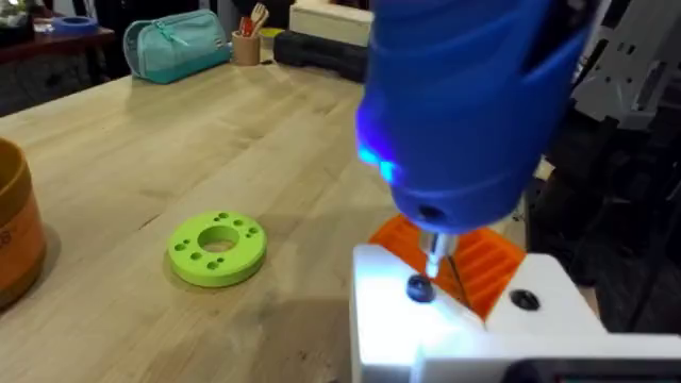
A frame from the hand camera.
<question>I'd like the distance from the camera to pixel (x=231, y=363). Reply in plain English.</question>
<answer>The z-distance from the camera to pixel (x=231, y=363) is 288 mm.</answer>
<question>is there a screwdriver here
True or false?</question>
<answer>true</answer>
